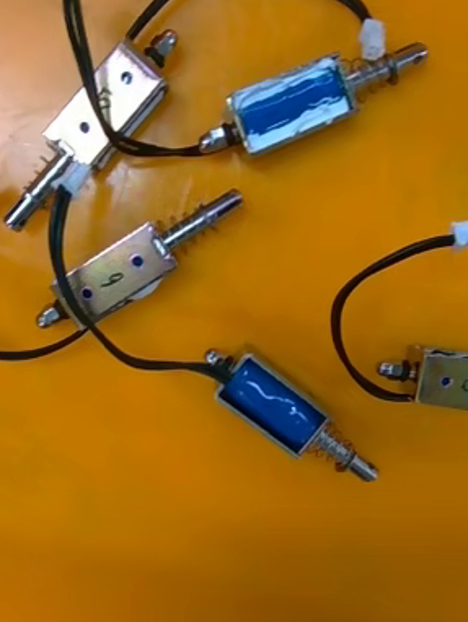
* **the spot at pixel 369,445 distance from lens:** 18.5 centimetres
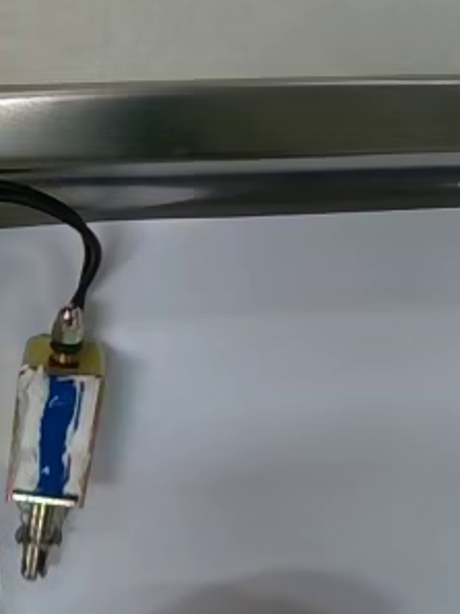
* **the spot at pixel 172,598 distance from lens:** 18.1 centimetres
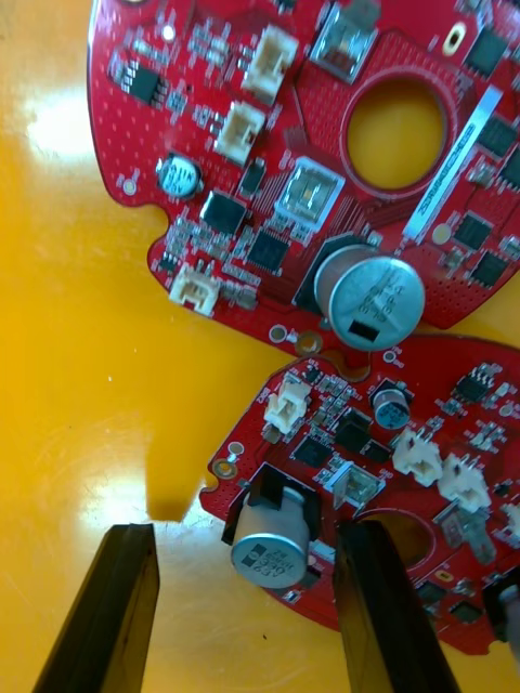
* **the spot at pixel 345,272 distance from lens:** 6.9 centimetres
